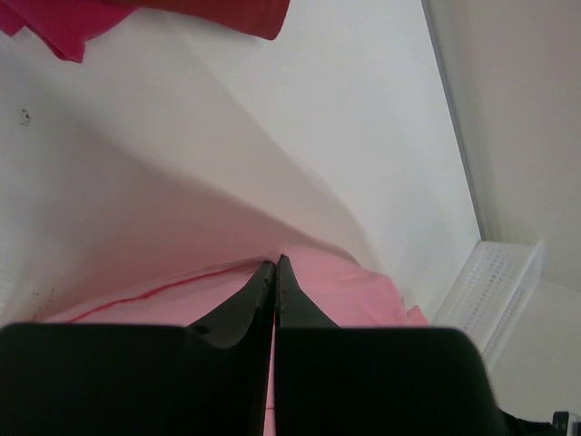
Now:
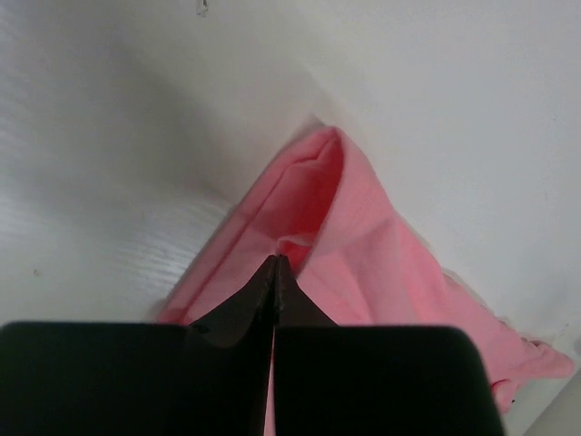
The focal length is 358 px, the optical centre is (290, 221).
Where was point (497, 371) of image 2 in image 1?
hidden
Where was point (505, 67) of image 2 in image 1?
[295, 154]
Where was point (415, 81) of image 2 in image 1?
[218, 165]
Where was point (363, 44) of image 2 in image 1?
[169, 140]
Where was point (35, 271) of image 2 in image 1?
out of view
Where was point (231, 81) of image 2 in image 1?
[50, 168]
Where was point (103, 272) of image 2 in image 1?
out of view
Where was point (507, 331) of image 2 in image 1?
hidden
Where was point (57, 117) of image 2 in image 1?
out of view
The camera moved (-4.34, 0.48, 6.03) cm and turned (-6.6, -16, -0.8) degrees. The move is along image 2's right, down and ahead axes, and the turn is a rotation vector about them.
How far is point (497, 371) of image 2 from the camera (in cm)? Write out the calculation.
In image 1: hidden, so can't triangulate
Depth ≈ 41.8 cm
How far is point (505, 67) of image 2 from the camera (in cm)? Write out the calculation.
In image 1: (295, 154)
Lens distortion: small
With the camera's turn undone = (295, 154) rotated by (6.6, 16, 0.8) degrees = (401, 107)
Disparity in x = 401 − 505 = -104 px
Pixels from centre = 401 − 290 = 111 px
Depth = (focal length × move right − pixels from centre × move ahead) ÷ disparity = (358 × (-4.34) − 111 × 6.03) ÷ (-104) = (-1553.72 − 669.33) ÷ (-104) = -2223.05 ÷ (-104) = 21.4 cm
